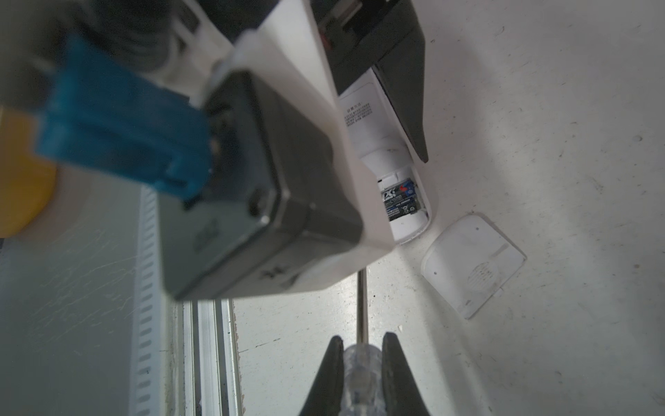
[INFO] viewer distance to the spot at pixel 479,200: 0.152 m
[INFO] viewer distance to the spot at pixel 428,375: 0.138 m
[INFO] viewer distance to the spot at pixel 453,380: 0.133 m
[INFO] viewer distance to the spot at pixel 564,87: 0.150 m
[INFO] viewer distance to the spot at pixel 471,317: 0.137 m
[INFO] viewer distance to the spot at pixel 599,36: 0.151 m
